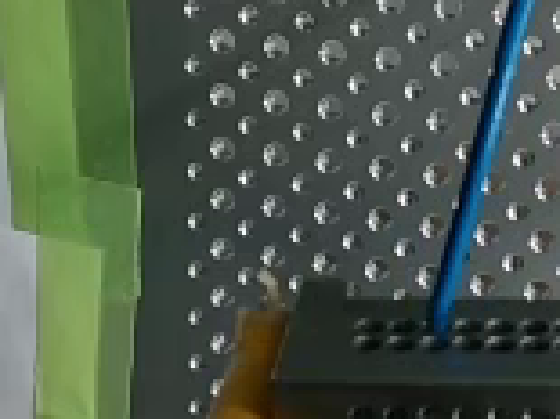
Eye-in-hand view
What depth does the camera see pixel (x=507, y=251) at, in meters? The camera is 0.384 m from pixel (x=507, y=251).
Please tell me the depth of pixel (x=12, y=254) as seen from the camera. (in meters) About 0.449 m from the camera.
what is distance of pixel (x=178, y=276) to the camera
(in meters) 0.428 m from the camera.
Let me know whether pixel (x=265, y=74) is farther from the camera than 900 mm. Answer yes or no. No.
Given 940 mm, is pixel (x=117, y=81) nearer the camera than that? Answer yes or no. Yes.
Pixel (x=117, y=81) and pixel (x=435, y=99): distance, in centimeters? Best guess: 11.7 cm.
